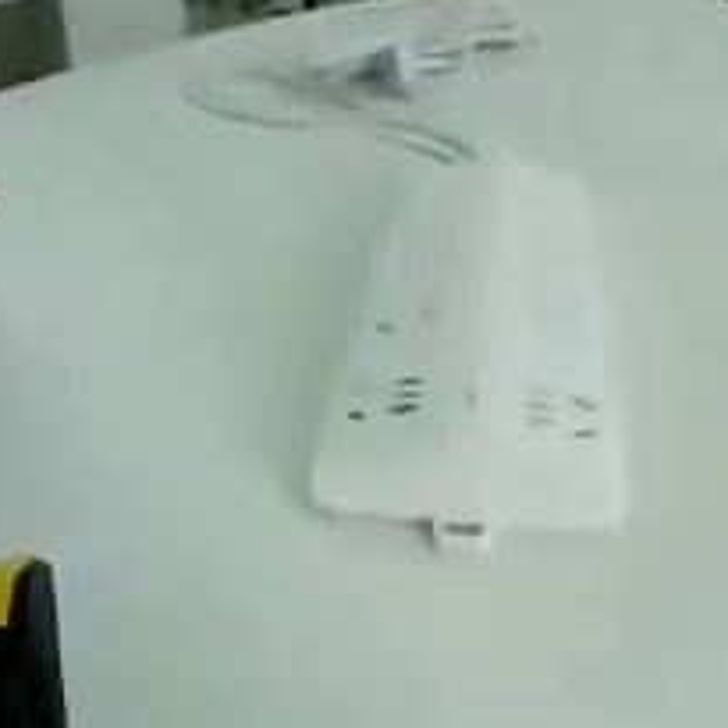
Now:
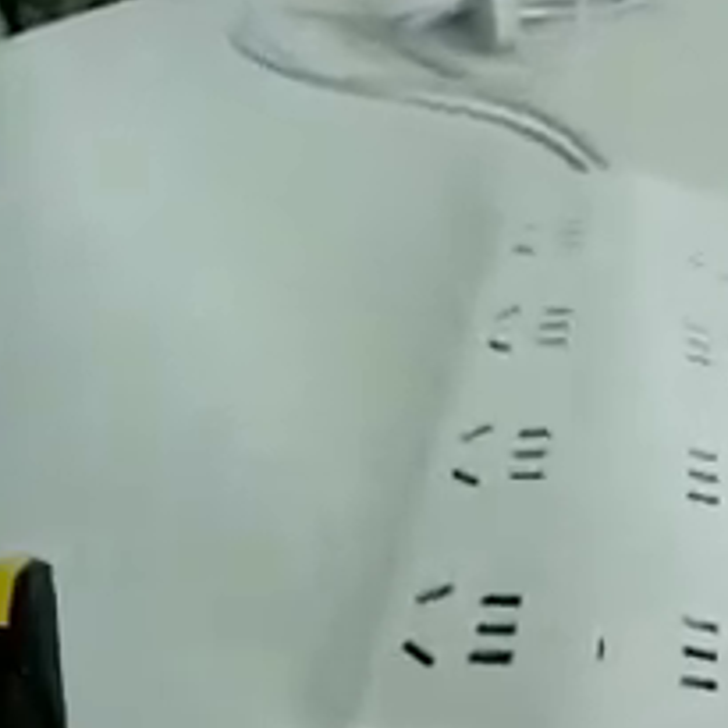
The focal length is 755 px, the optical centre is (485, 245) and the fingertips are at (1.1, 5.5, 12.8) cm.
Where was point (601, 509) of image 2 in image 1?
[467, 414]
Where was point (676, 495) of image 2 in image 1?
[527, 403]
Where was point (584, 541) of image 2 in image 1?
[453, 439]
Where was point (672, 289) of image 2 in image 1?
[532, 258]
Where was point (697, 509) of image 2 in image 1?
[544, 413]
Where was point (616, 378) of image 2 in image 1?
[481, 320]
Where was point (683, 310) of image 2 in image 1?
[540, 271]
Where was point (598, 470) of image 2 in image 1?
[464, 387]
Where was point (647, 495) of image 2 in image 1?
[504, 403]
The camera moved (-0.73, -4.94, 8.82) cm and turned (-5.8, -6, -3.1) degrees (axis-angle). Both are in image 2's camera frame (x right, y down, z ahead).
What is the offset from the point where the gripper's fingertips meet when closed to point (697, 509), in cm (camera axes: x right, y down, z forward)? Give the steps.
Same point in image 1: (544, 413)
Lens distortion: too large to triangulate
Estimated depth ≈ 15.2 cm
Right of the camera ≈ 4.6 cm
Down from the camera ≈ 5.7 cm
Offset = (right, down, depth) - fingertips = (4.6, 5.7, 15.2) - (1.1, 5.5, 12.8) = (3.5, 0.2, 2.4) cm
If I closed now, would that point be between the fingertips? no
